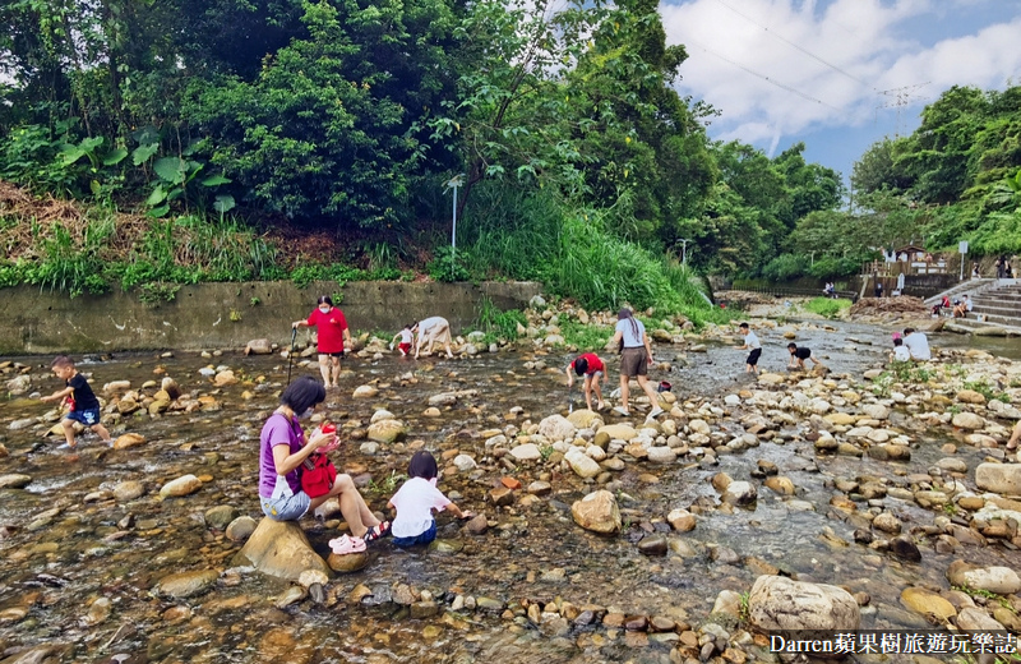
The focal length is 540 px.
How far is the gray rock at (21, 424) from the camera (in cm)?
698.0
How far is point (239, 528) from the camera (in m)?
4.211
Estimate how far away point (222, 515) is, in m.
4.402
